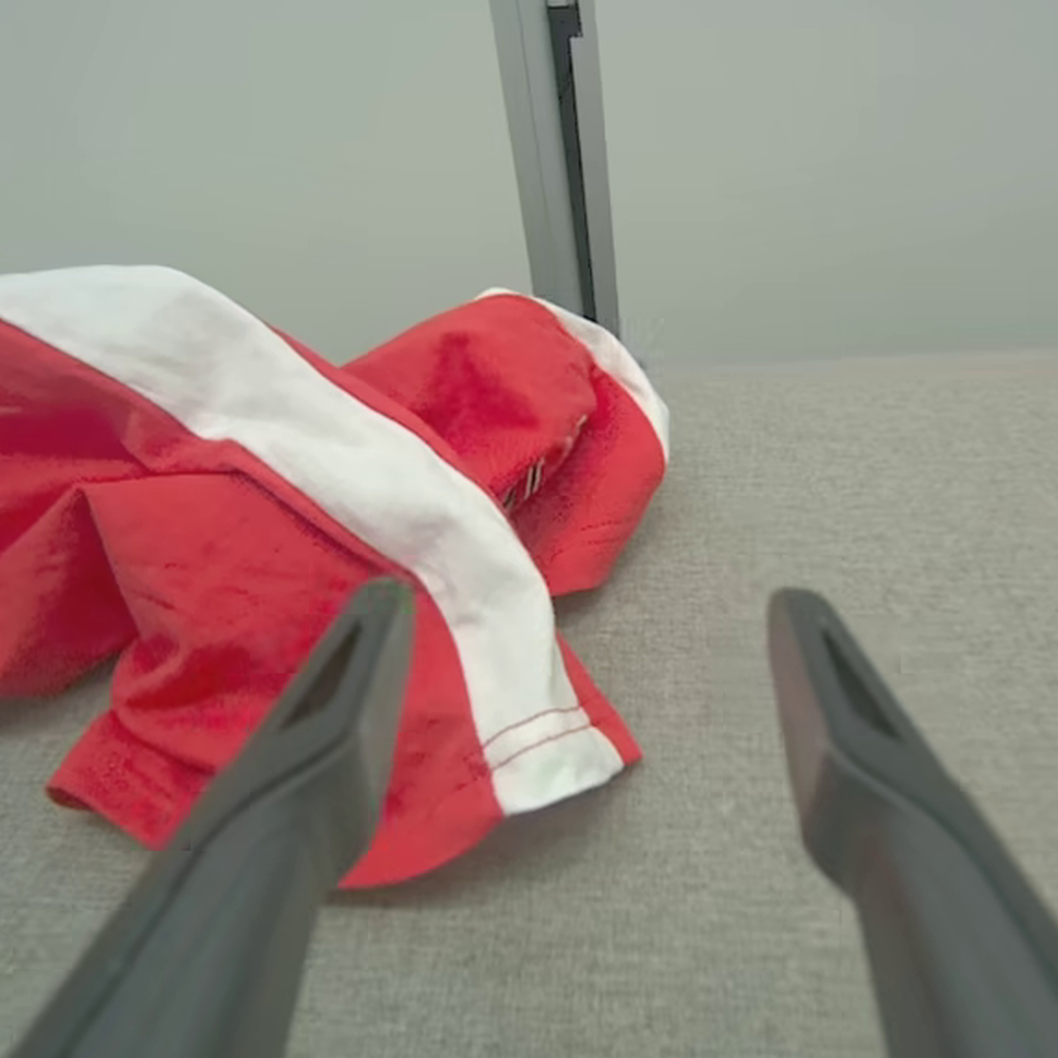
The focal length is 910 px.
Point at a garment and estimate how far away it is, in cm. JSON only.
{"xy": [91, 479], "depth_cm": 23.4}
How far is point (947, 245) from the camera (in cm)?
63.6
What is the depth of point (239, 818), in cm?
7.4
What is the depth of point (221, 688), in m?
0.213
